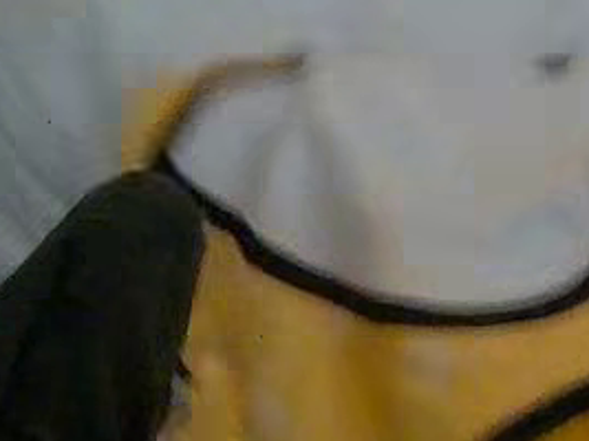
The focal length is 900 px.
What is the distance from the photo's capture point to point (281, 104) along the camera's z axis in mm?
210

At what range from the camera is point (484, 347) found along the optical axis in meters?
0.162

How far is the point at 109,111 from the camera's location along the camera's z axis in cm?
24.1

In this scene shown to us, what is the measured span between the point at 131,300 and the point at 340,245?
105 millimetres

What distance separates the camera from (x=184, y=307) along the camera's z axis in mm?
96

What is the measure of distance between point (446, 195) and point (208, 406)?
0.224ft

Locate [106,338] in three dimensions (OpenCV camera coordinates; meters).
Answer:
(-0.015, 0.010, 0.076)

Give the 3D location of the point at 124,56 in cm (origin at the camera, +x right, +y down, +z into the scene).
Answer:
(-4.5, -4.3, 24.0)

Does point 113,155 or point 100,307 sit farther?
point 113,155

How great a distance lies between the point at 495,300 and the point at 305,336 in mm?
40

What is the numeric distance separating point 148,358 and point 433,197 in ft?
0.366

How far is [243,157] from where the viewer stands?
0.670 ft

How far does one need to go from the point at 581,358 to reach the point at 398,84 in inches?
3.27

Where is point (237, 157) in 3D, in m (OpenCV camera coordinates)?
(-0.013, -0.014, 0.205)

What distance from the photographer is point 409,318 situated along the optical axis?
170mm

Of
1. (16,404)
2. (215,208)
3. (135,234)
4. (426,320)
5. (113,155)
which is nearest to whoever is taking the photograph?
(16,404)

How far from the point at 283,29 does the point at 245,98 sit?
0.099 feet

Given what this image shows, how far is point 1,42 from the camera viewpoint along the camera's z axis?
25.3 centimetres

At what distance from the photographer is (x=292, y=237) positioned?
190 millimetres

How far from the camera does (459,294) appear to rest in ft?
0.557

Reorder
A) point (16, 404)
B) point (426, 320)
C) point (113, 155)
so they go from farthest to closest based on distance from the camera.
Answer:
point (113, 155)
point (426, 320)
point (16, 404)

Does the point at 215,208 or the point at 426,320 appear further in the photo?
the point at 215,208

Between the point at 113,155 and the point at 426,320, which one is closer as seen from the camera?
the point at 426,320
